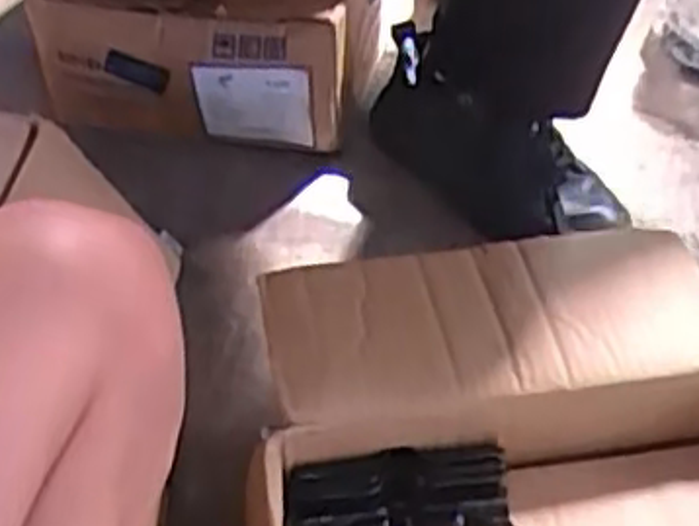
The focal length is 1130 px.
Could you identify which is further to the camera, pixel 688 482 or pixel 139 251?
pixel 688 482

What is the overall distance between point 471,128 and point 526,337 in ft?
1.004

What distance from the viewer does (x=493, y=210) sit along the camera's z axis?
1.000m

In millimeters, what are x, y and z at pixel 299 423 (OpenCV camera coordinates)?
(-29, 94, 668)

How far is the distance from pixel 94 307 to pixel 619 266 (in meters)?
0.414

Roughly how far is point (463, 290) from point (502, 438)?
4.08 inches

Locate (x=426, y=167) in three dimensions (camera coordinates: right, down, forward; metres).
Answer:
(0.070, -0.086, 1.023)

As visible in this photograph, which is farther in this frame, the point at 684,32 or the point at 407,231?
the point at 684,32

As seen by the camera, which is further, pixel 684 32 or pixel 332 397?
pixel 684 32

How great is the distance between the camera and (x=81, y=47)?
98.8 centimetres

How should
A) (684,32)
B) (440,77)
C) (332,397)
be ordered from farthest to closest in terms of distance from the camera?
(684,32) > (440,77) > (332,397)

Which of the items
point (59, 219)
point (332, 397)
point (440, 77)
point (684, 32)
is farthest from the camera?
point (684, 32)

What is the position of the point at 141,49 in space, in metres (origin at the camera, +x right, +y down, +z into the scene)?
(-0.173, -0.177, 0.964)

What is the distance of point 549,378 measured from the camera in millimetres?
709

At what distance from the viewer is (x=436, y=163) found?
101.6cm

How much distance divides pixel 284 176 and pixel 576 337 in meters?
0.381

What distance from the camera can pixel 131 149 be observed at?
104.3cm

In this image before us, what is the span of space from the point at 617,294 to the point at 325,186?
0.334 m

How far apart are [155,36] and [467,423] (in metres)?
0.463

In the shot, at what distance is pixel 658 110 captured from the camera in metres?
1.113

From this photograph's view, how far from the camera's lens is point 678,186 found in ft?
3.391

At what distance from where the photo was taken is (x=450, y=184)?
3.326 ft

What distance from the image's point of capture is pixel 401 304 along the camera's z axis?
743 millimetres
